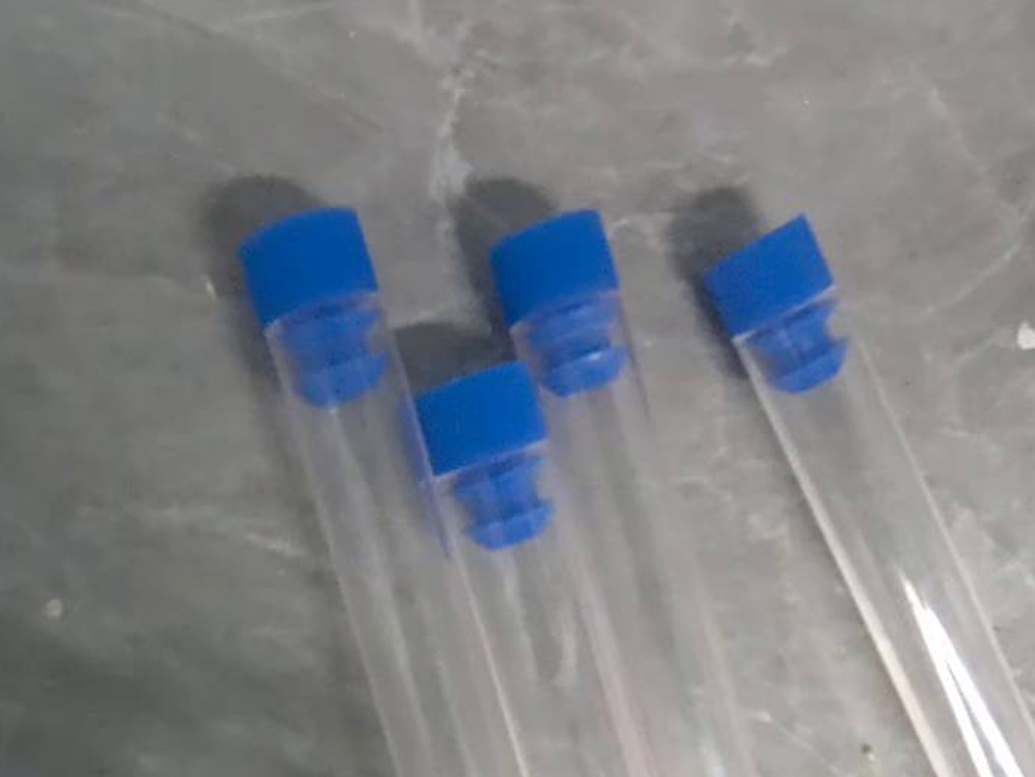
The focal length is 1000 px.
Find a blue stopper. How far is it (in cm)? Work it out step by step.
Position in the image: (775, 299)
Edges: (752, 245), (821, 383)
Size in pixels = √((821 - 752)² + (383 - 245)²) = 154 px
Actual size ≈ 2.0 cm
Distance from the camera = focal length · actual size / size in pixels = 1000 · 2.0 / 154 = 13.0 cm
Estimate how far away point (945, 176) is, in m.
0.155
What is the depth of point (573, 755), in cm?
13.6
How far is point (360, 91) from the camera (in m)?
0.134
